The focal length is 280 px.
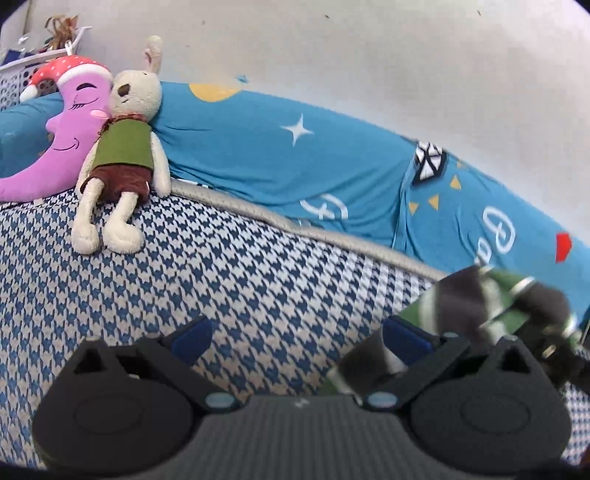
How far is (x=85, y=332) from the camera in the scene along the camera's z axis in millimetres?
208

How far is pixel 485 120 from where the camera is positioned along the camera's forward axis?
0.371 m

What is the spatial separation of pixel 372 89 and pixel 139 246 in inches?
17.53

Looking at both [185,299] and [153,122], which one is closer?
[185,299]

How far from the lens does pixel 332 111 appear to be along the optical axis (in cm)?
39.6

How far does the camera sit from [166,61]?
46.1cm

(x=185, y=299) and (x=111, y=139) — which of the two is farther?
(x=111, y=139)

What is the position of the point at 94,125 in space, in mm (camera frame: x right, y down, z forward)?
(-366, -228, 343)

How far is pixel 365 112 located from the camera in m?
0.436

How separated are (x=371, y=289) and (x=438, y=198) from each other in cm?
17.8

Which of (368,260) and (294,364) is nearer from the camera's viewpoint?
(294,364)

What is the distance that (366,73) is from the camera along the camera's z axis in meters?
0.397

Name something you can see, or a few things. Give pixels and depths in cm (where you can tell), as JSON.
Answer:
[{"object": "beige stuffed rabbit", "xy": [125, 148], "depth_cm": 33.3}, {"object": "purple moon pillow", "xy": [63, 137]}, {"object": "white basket", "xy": [22, 74]}, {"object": "bed cover", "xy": [221, 281], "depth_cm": 30.9}]

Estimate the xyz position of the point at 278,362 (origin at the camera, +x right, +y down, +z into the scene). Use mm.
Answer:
(-22, 103, 248)

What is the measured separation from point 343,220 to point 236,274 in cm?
18.6

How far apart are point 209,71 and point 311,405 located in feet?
2.009

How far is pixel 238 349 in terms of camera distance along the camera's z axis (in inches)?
9.72

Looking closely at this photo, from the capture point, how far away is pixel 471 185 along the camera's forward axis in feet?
1.188
